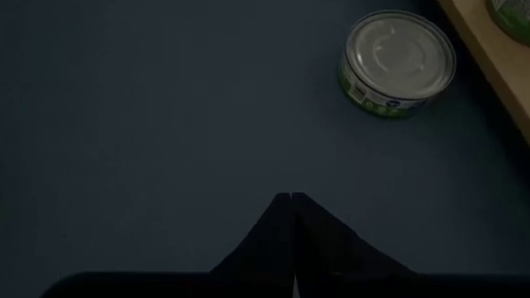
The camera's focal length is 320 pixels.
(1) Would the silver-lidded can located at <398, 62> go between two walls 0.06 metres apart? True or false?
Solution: false
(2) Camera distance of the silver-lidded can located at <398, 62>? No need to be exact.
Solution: 0.24 metres
